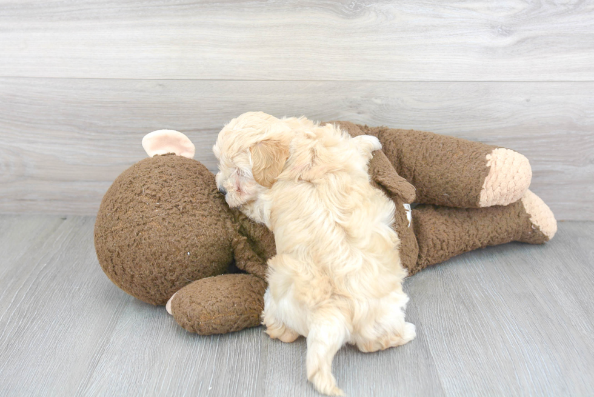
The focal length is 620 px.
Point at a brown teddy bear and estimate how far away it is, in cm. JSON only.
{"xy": [211, 237], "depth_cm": 63.5}
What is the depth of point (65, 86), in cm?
77.2
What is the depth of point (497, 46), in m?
0.731
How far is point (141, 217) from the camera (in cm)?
62.8
